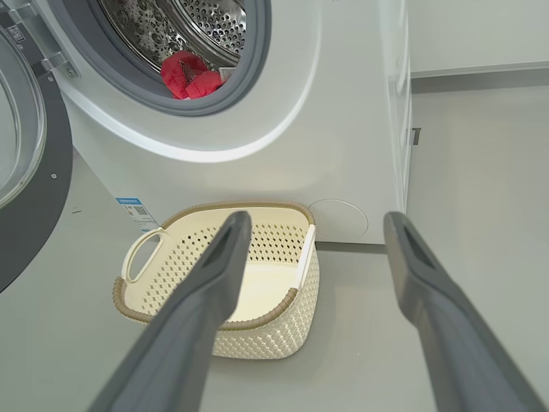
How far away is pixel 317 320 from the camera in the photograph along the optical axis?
0.48 meters

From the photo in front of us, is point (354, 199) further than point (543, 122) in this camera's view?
No

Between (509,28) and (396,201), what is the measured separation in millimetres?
556

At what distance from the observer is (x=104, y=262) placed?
28.15 inches

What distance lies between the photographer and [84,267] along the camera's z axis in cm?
72.6

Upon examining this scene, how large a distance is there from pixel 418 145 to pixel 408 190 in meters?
0.15

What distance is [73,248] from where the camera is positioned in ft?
2.58

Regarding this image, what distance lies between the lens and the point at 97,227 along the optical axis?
82.6 cm

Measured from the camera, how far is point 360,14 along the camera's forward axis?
304mm

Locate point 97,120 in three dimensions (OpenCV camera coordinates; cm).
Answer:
(-26.2, -12.7, 52.2)

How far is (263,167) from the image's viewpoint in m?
0.48

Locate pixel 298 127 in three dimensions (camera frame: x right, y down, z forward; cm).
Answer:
(2.9, -9.6, 41.5)

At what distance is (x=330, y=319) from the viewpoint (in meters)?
0.47

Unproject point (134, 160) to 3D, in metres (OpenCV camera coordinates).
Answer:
(-0.223, -0.073, 0.562)

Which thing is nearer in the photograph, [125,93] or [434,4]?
[125,93]

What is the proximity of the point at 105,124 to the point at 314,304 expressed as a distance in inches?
15.88

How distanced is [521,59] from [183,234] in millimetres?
809

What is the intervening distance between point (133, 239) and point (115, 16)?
434 millimetres

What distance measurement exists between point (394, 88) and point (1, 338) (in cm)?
76.5

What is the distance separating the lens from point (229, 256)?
87mm
